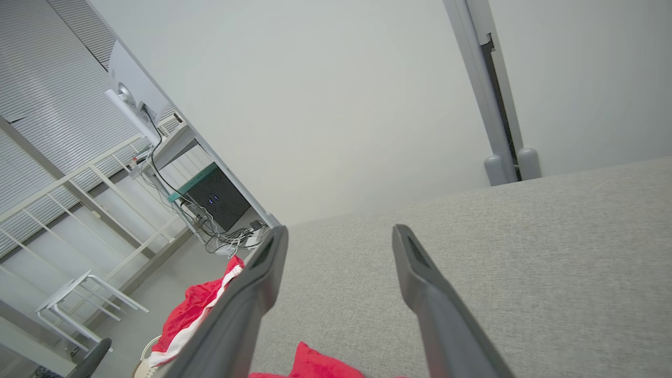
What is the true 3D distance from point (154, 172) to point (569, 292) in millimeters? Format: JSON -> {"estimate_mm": 2201}
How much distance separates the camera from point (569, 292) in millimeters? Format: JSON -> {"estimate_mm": 196}
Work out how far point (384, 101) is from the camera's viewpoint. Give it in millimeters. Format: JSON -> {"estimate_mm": 645}
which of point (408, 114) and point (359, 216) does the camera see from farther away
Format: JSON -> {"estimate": "point (408, 114)"}
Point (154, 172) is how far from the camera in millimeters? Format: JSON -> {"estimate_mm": 1805}
